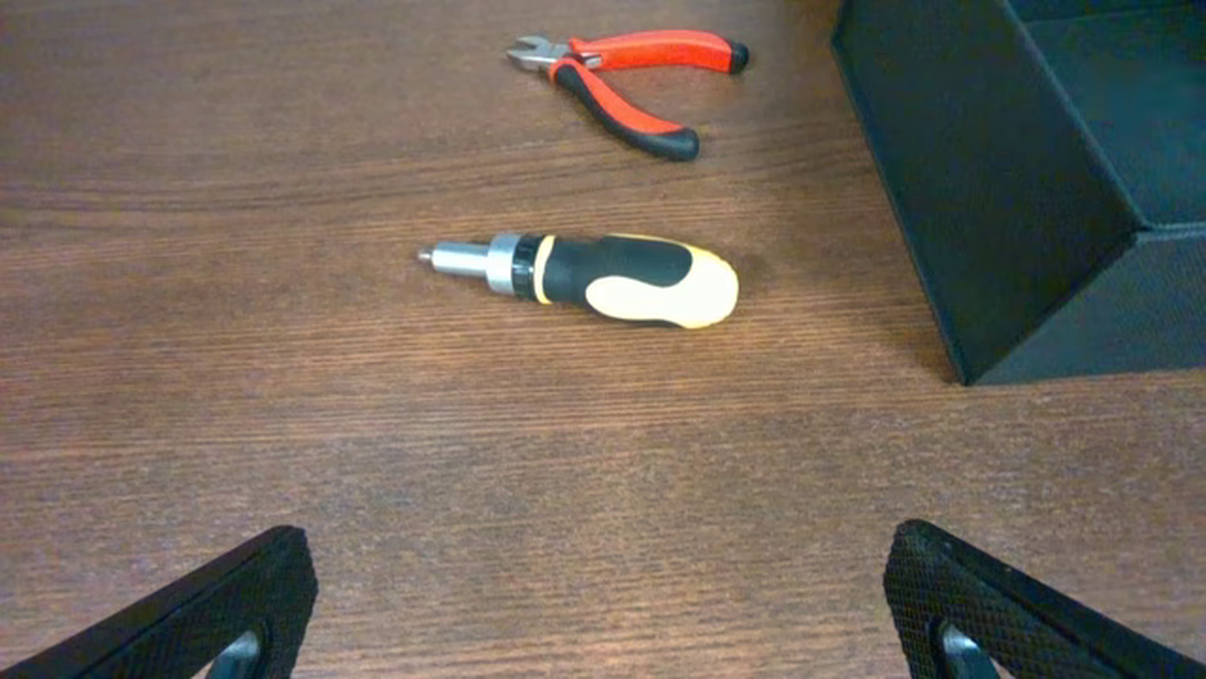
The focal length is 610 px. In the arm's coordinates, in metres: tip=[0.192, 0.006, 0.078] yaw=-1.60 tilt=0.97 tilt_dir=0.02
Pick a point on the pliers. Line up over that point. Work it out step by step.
Pliers: pixel (660, 48)
Going straight down, the gripper lands at: (623, 616)
Offset right in the image: about 0.018 m
Offset up in the image: about 0.238 m
Image right, in the arm's axes = (cos(yaw), sin(yaw)) = (cos(-1.60), sin(-1.60)) = (-0.029, -1.000)
Image up, in the arm's axes = (-sin(yaw), cos(yaw)) = (1.000, -0.029)
Move = offset right * image right + offset up * image up = 0.018 * (-0.029, -1.000) + 0.238 * (1.000, -0.029) = (0.237, -0.025) m
New position = tip + move = (0.192, 0.006) + (0.237, -0.025) = (0.429, -0.019) m
Length of the move = sqrt(0.237^2 + (-0.025)^2) = 0.238 m
Lined up before the move (within 0.02 m)? 0.238 >= 0.02, so no
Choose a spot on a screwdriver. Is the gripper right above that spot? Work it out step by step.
Screwdriver: pixel (634, 276)
Going straight down, the gripper lands at: (623, 616)
Offset right in the image: about 0.005 m
Offset up in the image: about 0.098 m
Image right, in the arm's axes = (cos(yaw), sin(yaw)) = (cos(-1.60), sin(-1.60)) = (-0.029, -1.000)
Image up, in the arm's axes = (-sin(yaw), cos(yaw)) = (1.000, -0.029)
Move = offset right * image right + offset up * image up = 0.005 * (-0.029, -1.000) + 0.098 * (1.000, -0.029) = (0.098, -0.008) m
New position = tip + move = (0.192, 0.006) + (0.098, -0.008) = (0.290, -0.002) m
Length of the move = sqrt(0.098^2 + (-0.008)^2) = 0.098 m
Lined up (within 0.02 m)? 0.098 >= 0.02, so no
